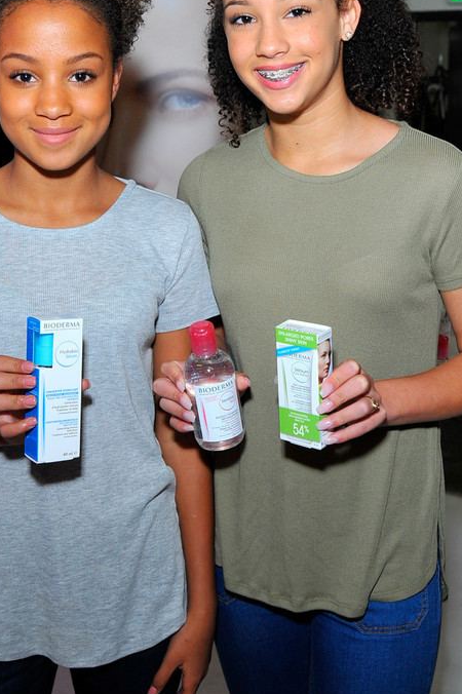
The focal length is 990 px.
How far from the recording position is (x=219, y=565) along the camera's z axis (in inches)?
57.6

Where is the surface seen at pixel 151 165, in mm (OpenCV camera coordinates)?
(-245, -558, 3037)

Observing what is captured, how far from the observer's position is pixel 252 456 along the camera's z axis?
4.57 ft

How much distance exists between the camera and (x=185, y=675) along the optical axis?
135 cm

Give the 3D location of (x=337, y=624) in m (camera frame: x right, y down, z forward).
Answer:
(0.14, 0.38, 1.38)

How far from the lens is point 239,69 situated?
1.34m

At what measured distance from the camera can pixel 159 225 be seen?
1291mm

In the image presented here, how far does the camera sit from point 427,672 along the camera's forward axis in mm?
1372

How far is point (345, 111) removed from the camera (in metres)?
1.36

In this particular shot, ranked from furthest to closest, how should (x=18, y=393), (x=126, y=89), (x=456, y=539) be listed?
(x=456, y=539)
(x=126, y=89)
(x=18, y=393)

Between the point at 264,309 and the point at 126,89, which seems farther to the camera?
the point at 126,89

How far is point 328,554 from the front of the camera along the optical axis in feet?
4.52

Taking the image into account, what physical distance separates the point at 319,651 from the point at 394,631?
118 millimetres

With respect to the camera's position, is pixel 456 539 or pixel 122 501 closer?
pixel 122 501

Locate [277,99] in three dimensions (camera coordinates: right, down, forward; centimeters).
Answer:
(6, -33, 131)

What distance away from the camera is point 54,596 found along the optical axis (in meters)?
1.27

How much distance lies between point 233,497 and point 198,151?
5.81 feet

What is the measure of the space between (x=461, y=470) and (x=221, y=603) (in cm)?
315

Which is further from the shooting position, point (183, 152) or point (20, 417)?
point (183, 152)

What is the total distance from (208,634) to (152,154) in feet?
6.32

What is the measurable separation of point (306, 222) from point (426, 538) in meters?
0.46

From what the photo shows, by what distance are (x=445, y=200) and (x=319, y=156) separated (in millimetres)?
186

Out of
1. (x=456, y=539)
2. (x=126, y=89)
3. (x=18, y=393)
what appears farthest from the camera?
(x=456, y=539)
